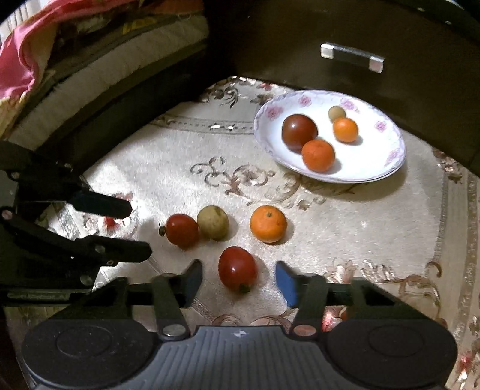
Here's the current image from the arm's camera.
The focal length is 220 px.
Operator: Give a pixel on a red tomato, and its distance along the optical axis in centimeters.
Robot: <237, 268>, 13.2cm
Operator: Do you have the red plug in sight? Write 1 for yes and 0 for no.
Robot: 0
